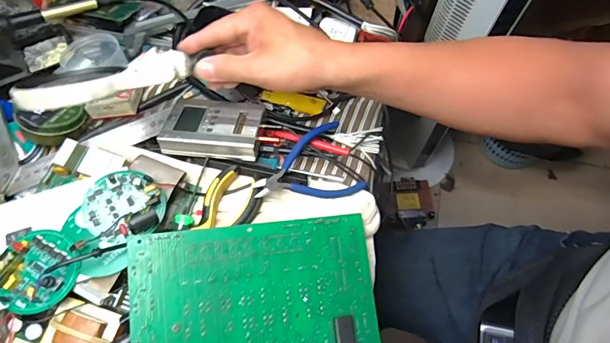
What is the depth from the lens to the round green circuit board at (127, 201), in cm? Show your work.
Edge pixels: (77, 209), (165, 209)
Actual span across the view ≈ 8.4 cm
Apparent span = 165 − 77 = 88 px
Focal length ≈ 400 px
Depth = focal length × actual span / apparent span = 400 × 8.4 / 88 = 38.2 cm
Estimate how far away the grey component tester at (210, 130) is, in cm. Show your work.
Edge pixels: (157, 136), (257, 144)
Actual span across the view ≈ 11.2 cm
Apparent span = √((257 − 157)² + (144 − 136)²) = 100 px
Depth = focal length × actual span / apparent span = 400 × 11.2 / 100 = 44.8 cm
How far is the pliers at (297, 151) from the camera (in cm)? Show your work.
Edge pixels: (254, 184), (367, 184)
Actual span across the view ≈ 12.2 cm
Apparent span = 367 − 254 = 113 px
Depth = focal length × actual span / apparent span = 400 × 12.2 / 113 = 43.2 cm
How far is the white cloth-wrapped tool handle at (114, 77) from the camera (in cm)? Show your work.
Edge pixels: (13, 103), (194, 59)
Actual span across the view ≈ 16.0 cm
Apparent span = √((194 − 13)² + (103 − 59)²) = 186 px
Depth = focal length × actual span / apparent span = 400 × 16.0 / 186 = 34.4 cm
